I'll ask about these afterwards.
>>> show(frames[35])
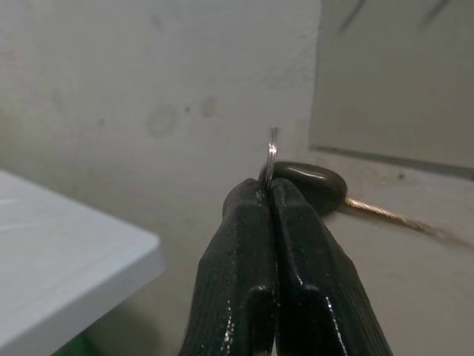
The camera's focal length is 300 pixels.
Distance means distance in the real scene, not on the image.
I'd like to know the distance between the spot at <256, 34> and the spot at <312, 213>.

301 mm or so.

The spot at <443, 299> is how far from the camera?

It's roughly 295 mm from the lens.

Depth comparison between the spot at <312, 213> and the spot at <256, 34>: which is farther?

I'd go with the spot at <256, 34>.

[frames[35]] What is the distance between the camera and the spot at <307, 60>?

299 mm from the camera.

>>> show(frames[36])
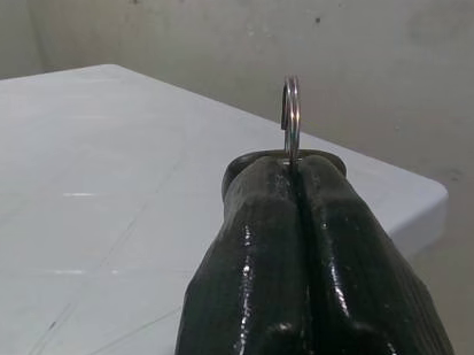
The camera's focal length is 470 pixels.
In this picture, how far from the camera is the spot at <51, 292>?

Around 316 mm.

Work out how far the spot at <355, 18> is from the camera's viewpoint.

Roughly 605 mm.

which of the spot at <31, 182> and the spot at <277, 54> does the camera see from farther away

The spot at <277, 54> is the more distant one.

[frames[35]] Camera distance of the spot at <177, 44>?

Depth: 400 mm.

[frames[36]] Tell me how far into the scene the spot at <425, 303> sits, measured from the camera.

I'd say 63 mm.

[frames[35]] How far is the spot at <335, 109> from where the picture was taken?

Close to 296 mm.

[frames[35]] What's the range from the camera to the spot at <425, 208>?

Its depth is about 276 mm.

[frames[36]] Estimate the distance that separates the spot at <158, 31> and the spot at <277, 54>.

About 346 mm, straight-line.

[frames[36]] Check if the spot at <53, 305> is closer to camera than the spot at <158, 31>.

Yep.

